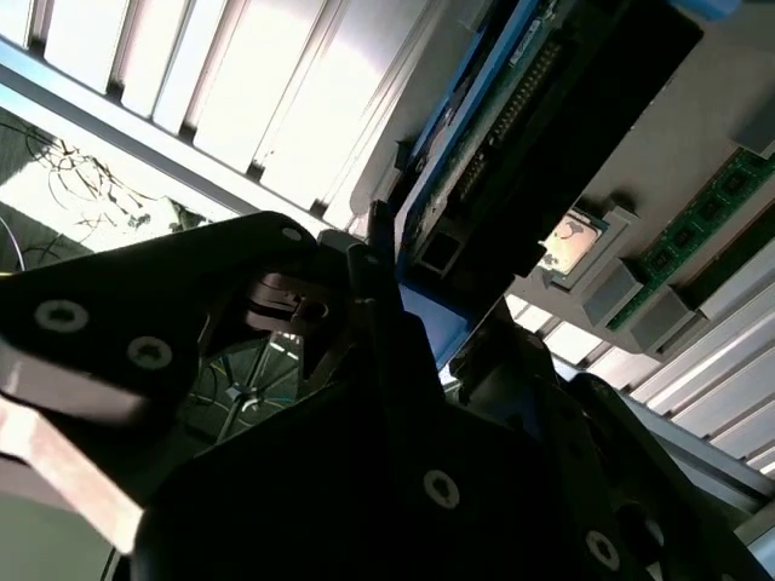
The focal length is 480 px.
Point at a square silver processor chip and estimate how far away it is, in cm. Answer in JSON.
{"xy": [569, 242], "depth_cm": 25.0}
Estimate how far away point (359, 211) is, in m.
0.26
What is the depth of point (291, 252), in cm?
10.3
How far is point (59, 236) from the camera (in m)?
1.27
